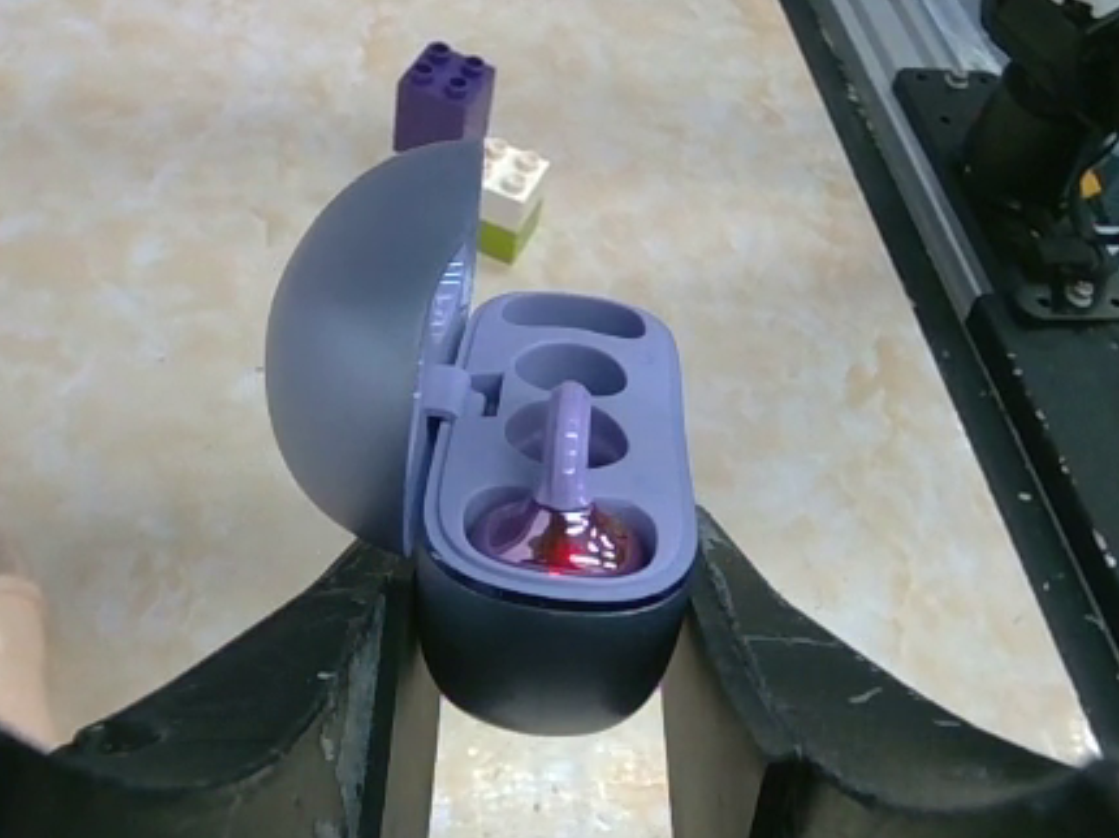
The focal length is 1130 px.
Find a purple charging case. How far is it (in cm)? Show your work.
Location: (417, 376)
Opposite edges: (336, 196), (665, 668)
Span in pixels = sqrt((665 - 336)**2 + (668 - 196)**2) = 575 px
True span ~ 6.4 cm
Depth = focal length * true span / span in pixels = 1130 * 6.4 / 575 = 12.6 cm
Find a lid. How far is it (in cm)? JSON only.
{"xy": [378, 277], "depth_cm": 12.0}
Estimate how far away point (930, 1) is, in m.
0.732
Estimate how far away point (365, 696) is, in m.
0.095
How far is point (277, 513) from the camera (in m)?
0.416
